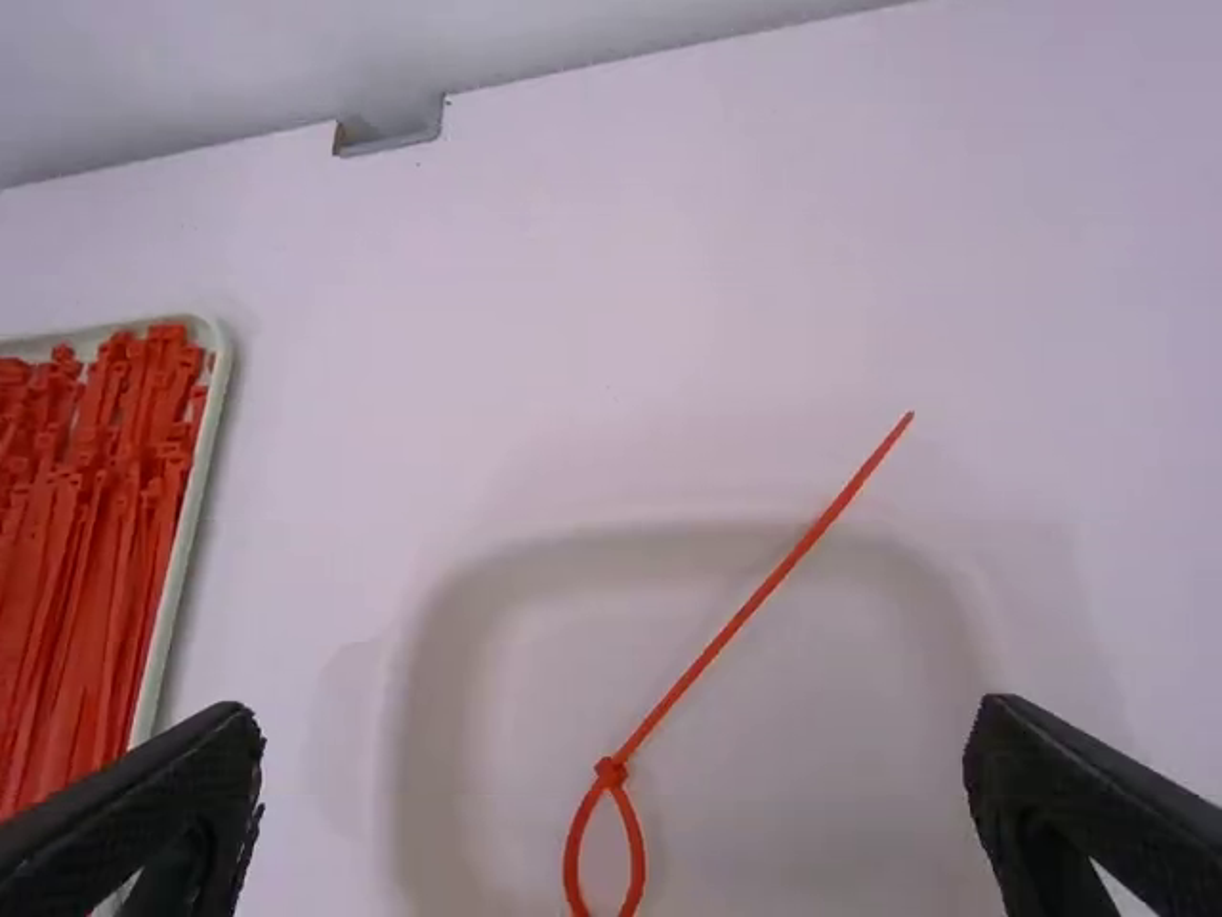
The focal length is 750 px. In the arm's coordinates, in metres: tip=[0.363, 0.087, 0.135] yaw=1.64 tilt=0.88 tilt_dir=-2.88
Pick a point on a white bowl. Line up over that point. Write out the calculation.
White bowl: pixel (478, 631)
Spot straight below the gripper: (737, 770)
Gap right in the image ~ -0.090 m
Gap up in the image ~ 0.048 m
Image right, in the arm's axes = (cos(yaw), sin(yaw)) = (cos(1.64), sin(1.64)) = (-0.069, 0.998)
Image up, in the arm's axes = (-sin(yaw), cos(yaw)) = (-0.998, -0.069)
Move = gap right * image right + gap up * image up = -0.090 * (-0.069, 0.998) + 0.048 * (-0.998, -0.069) = (-0.042, -0.093) m
Target = tip + move = (0.363, 0.087) + (-0.042, -0.093) = (0.321, -0.006) m
Distance to move = sqrt((-0.042)**2 + (-0.093)**2) = 0.102 m
Lined up before moving (within 0.02 m)? 0.102 >= 0.02, so no
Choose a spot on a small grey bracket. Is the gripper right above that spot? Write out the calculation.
Small grey bracket: pixel (390, 136)
Spot straight below the gripper: (737, 770)
Gap right in the image ~ -0.171 m
Gap up in the image ~ 0.333 m
Image right, in the arm's axes = (cos(yaw), sin(yaw)) = (cos(1.64), sin(1.64)) = (-0.069, 0.998)
Image up, in the arm's axes = (-sin(yaw), cos(yaw)) = (-0.998, -0.069)
Move = gap right * image right + gap up * image up = -0.171 * (-0.069, 0.998) + 0.333 * (-0.998, -0.069) = (-0.321, -0.194) m
Target = tip + move = (0.363, 0.087) + (-0.321, -0.194) = (0.042, -0.107) m
Distance to move = sqrt((-0.321)**2 + (-0.194)**2) = 0.375 m
Lined up (within 0.02 m)? 0.375 >= 0.02, so no
